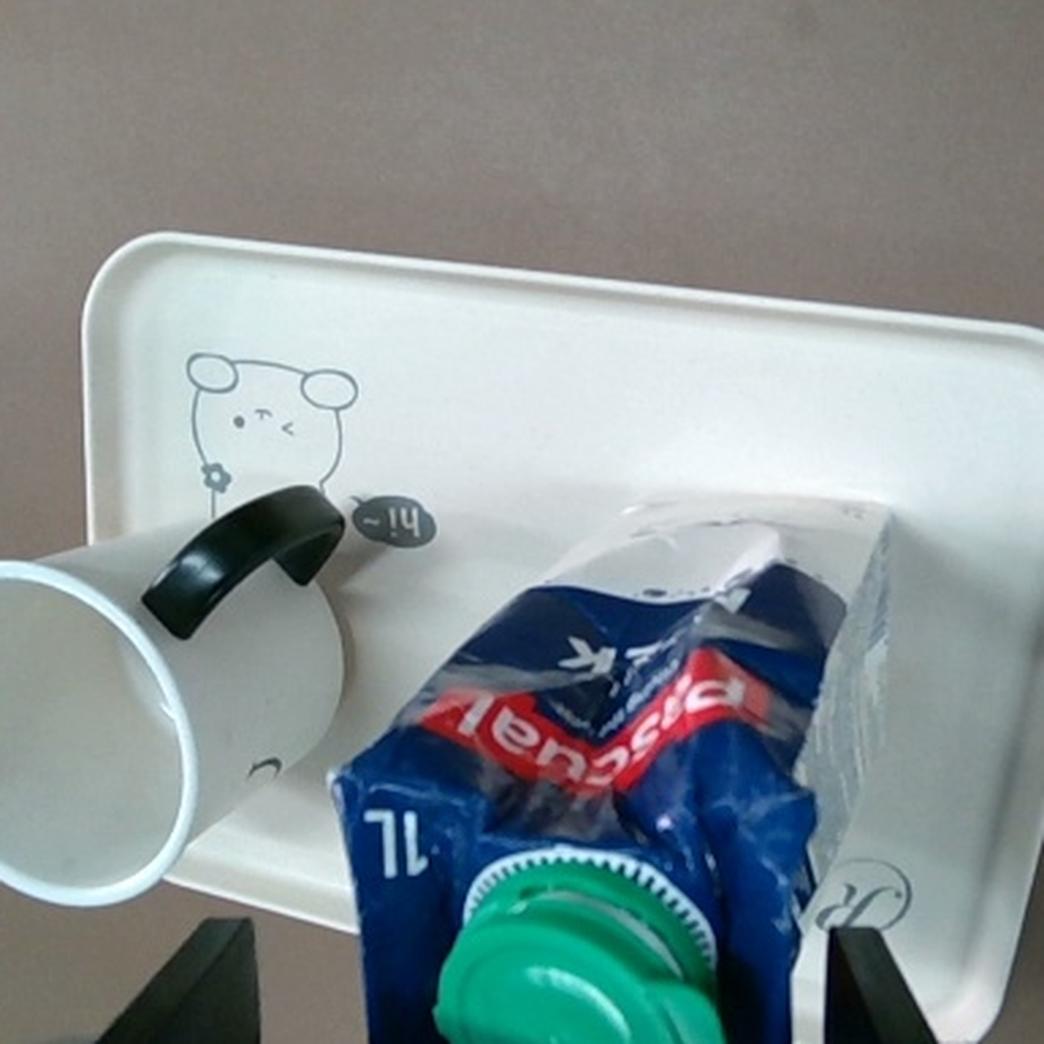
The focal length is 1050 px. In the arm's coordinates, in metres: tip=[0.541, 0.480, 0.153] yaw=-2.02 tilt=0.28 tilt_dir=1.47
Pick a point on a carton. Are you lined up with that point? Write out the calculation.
Carton: pixel (616, 738)
Spot straight below the gripper: (550, 958)
Gap right in the image ≈ 0.013 m
Gap up in the image ≈ 0.040 m
Image right, in the arm's axes = (cos(yaw), sin(yaw)) = (cos(-2.02), sin(-2.02)) = (-0.434, -0.901)
Image up, in the arm's axes = (-sin(yaw), cos(yaw)) = (0.901, -0.434)
Move = gap right * image right + gap up * image up = 0.013 * (-0.434, -0.901) + 0.040 * (0.901, -0.434) = (0.030, -0.029) m
Goal = tip + move = (0.541, 0.480) + (0.030, -0.029) = (0.571, 0.451) m
Length of the move = sqrt(0.030^2 + (-0.029)^2) = 0.042 m
Lined up (within 0.02 m)? 0.042 >= 0.02, so no
